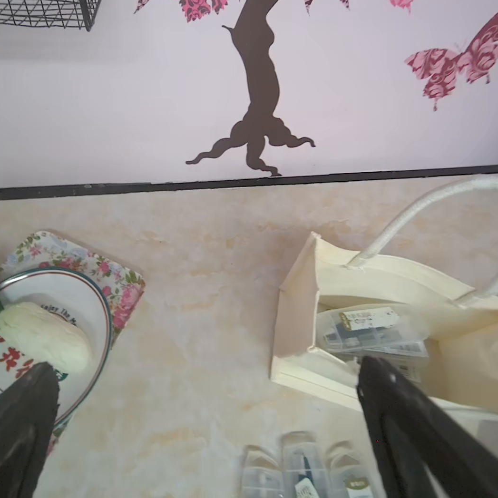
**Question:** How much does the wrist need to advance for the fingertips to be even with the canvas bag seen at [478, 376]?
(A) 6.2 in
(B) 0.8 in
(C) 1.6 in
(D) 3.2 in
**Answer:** (A) 6.2 in

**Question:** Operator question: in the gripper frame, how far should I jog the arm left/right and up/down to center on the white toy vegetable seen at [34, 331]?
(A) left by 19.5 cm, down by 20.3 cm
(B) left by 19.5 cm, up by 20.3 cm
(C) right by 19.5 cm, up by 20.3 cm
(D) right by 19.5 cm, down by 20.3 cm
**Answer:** (A) left by 19.5 cm, down by 20.3 cm

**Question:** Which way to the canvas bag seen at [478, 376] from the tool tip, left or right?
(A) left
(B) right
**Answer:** (B) right

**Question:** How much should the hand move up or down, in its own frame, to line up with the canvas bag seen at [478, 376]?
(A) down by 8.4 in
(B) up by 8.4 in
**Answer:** (A) down by 8.4 in

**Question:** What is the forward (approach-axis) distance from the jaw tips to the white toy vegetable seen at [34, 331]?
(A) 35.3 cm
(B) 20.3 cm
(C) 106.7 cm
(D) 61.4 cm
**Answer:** (B) 20.3 cm

